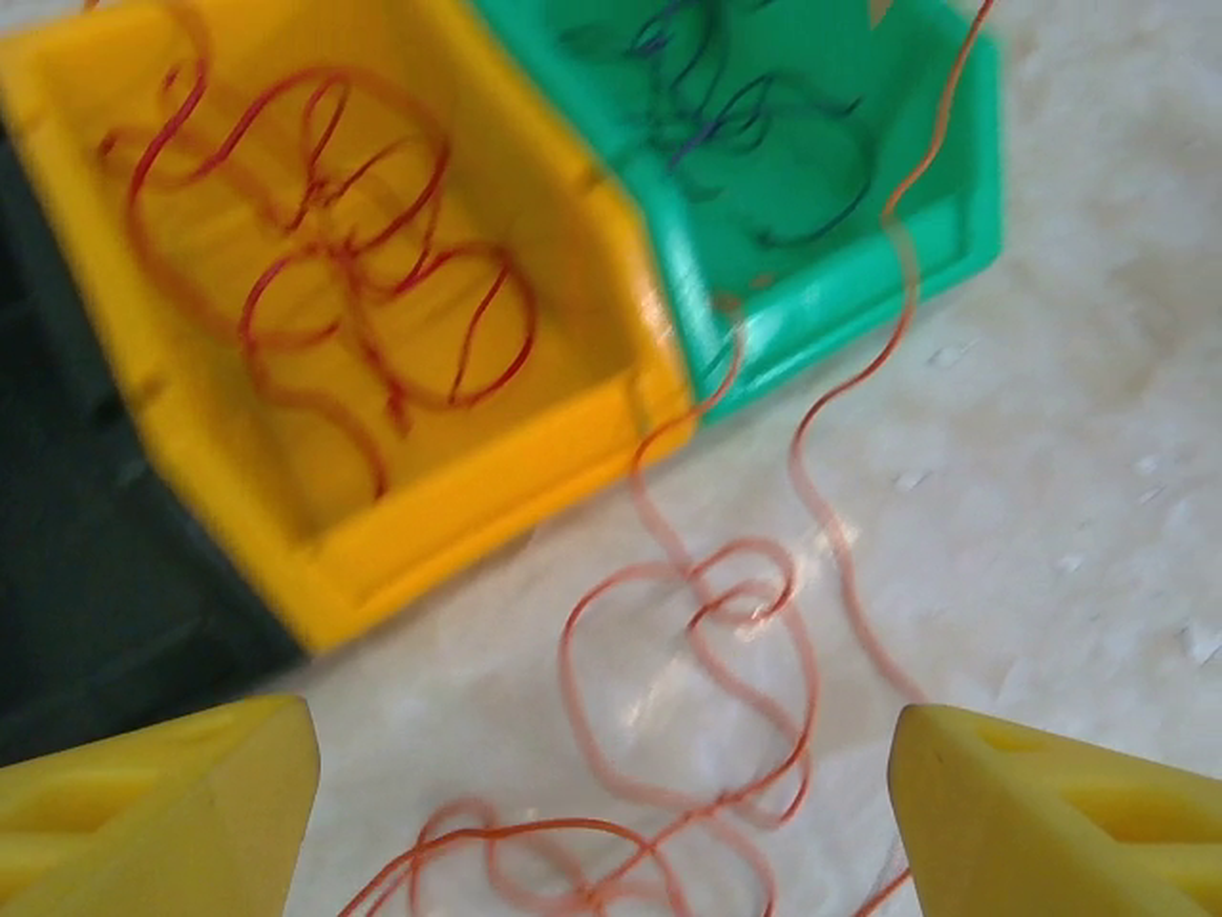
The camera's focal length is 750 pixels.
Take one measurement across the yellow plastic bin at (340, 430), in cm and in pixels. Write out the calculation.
Actual span ≈ 12.0 cm
Edges: (114, 366), (590, 160)
Apparent span = √((590 - 114)² + (366 - 160)²) = 519 px
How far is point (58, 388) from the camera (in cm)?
24.4
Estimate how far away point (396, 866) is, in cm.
19.9
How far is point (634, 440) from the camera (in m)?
0.208
